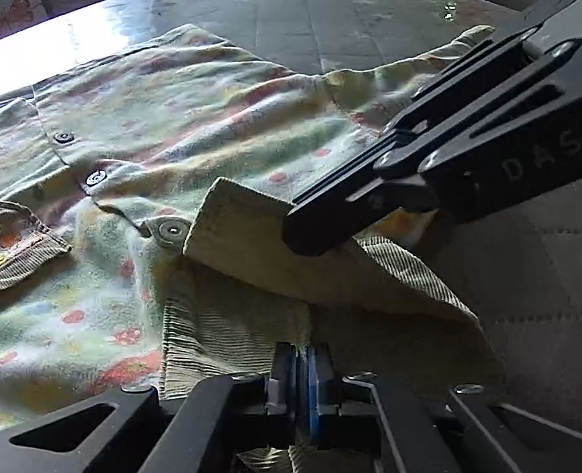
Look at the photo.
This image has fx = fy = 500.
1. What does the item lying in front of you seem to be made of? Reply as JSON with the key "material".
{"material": "fabric"}
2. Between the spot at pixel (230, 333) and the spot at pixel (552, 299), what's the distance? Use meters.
Measured in 3D, the distance from the spot at pixel (230, 333) to the spot at pixel (552, 299) is 0.143 m.
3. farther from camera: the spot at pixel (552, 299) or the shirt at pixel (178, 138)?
When the spot at pixel (552, 299) and the shirt at pixel (178, 138) are compared by camera distance, the farther is the shirt.
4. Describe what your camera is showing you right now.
A pale green, floral-patterned shirt with buttons and ribbed tan trim lies on a dark surface, with black gripper parts reaching in from the right and bottom, and a flap of the tan cloth is raised by the one on the right.
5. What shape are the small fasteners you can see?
They are round.
